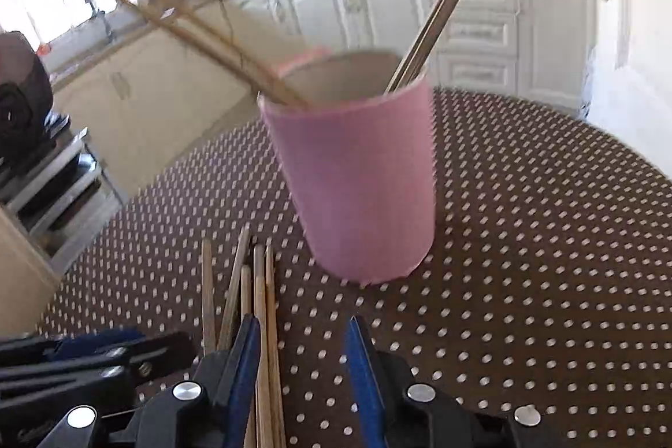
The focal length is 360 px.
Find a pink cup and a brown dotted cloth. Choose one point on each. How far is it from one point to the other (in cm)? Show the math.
Pink cup: at (356, 155), depth ≈ 14.0 cm
Brown dotted cloth: at (571, 288), depth ≈ 15.5 cm
Difference across the image ≈ 14.0 cm
Depth difference = 15.5 − 14.0 = 1.5 cm
Straight-line distance = √(difference across the image² + depth difference²) = √(14.0² + 1.5²) = 14.1 cm
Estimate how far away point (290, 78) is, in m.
0.173
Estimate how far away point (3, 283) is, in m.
0.295
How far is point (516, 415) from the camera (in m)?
0.064
